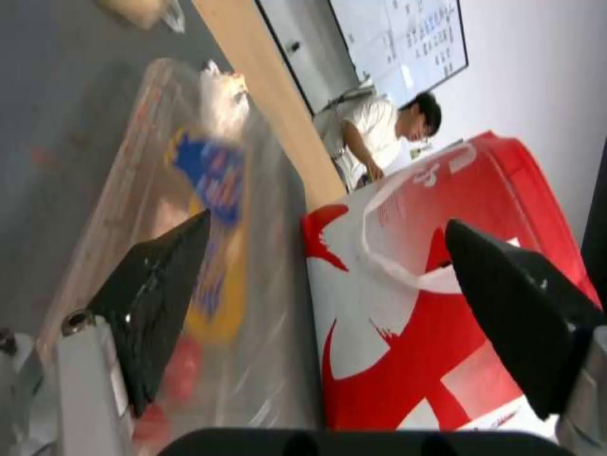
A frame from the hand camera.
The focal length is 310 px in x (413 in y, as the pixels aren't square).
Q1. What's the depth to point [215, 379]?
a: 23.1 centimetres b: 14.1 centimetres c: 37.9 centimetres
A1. a: 23.1 centimetres

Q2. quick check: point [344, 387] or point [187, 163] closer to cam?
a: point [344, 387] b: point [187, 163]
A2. b: point [187, 163]

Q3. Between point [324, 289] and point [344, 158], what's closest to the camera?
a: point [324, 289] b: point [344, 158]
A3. a: point [324, 289]

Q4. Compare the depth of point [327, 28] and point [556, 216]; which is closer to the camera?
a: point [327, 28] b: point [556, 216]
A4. b: point [556, 216]

